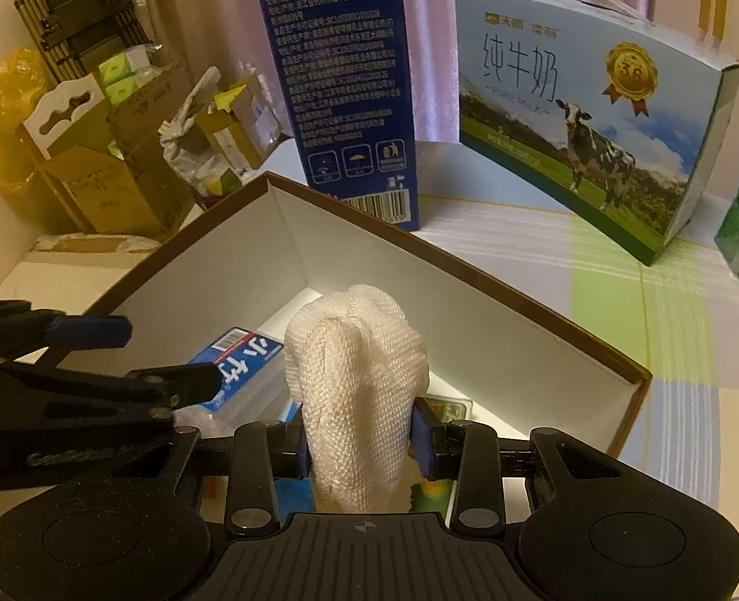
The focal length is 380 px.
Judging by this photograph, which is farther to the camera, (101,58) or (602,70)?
(101,58)

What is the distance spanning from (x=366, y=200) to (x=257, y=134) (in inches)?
26.58

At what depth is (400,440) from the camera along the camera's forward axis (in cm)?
11.2

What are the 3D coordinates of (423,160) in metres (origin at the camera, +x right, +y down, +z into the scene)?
(0.064, -0.166, 0.436)

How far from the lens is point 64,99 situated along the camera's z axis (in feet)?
2.687

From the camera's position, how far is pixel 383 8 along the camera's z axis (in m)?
0.199

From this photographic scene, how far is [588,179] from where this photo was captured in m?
0.312

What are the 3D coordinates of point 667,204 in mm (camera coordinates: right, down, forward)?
(249, -82, 247)

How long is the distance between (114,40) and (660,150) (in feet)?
5.934

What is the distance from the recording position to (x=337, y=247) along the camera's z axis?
0.242m

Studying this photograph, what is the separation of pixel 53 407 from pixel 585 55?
1.268 ft

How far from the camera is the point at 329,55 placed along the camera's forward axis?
0.729 ft

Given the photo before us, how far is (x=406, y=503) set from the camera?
0.183m

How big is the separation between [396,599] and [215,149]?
97.6 centimetres

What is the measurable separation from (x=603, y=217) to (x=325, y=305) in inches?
12.23

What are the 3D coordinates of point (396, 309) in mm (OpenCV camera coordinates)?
(10, 3, 144)

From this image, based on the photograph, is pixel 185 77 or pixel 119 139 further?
pixel 185 77

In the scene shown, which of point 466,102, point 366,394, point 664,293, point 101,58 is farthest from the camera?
point 101,58

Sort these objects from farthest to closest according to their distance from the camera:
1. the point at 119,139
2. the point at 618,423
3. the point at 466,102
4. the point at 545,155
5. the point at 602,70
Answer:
1. the point at 119,139
2. the point at 466,102
3. the point at 545,155
4. the point at 602,70
5. the point at 618,423

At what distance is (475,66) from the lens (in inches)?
13.74

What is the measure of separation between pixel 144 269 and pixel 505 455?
216mm

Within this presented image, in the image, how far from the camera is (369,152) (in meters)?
0.288

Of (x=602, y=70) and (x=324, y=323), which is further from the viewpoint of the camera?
(x=602, y=70)
